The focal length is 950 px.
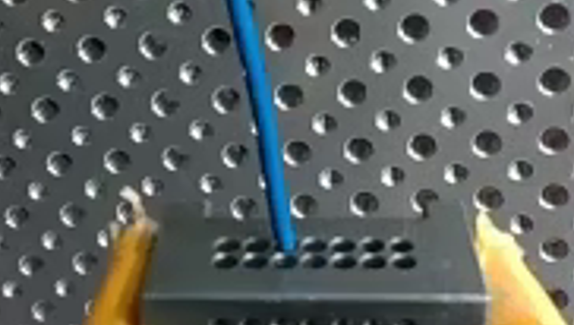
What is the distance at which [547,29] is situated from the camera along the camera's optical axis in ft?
0.906

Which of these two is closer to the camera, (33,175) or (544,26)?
(544,26)

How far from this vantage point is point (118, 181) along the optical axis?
31.9 centimetres

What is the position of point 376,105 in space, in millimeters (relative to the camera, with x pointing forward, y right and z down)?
(294, 28, -18)

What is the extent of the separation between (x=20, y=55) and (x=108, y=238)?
0.072 meters

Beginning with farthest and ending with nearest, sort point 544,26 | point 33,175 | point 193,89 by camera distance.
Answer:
point 33,175, point 193,89, point 544,26

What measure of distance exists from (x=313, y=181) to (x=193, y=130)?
0.139ft

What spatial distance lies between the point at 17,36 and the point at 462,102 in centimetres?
14.0

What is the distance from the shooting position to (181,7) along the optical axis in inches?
11.40

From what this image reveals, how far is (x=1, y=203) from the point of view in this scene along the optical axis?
1.080ft

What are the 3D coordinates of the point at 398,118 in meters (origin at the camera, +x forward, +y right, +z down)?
(0.297, 0.035, -0.014)

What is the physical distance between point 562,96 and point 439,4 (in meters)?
0.047

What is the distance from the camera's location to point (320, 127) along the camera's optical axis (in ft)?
0.991

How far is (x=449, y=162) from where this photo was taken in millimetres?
300

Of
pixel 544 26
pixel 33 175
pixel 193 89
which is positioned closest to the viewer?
pixel 544 26

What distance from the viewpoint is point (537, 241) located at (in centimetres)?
31.0

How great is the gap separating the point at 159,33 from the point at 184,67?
14 millimetres

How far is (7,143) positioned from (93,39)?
49 mm

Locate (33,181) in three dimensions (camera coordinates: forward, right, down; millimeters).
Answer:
(323, -86, 6)

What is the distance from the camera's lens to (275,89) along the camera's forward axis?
0.969 feet

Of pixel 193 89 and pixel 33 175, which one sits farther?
pixel 33 175

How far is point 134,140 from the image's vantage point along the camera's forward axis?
0.311 m

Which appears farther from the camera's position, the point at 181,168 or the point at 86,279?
the point at 86,279
